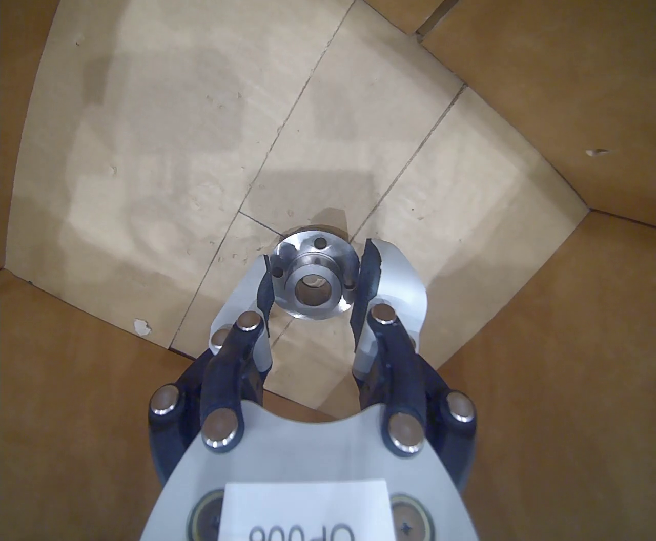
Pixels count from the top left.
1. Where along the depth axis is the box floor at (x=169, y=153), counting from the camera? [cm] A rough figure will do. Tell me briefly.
Depth: 12 cm.
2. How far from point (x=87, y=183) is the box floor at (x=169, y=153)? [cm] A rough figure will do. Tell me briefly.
Estimated: 5 cm.
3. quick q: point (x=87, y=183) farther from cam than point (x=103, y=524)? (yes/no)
Yes
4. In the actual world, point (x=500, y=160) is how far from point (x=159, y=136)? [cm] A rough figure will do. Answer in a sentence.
The distance is about 17 cm.
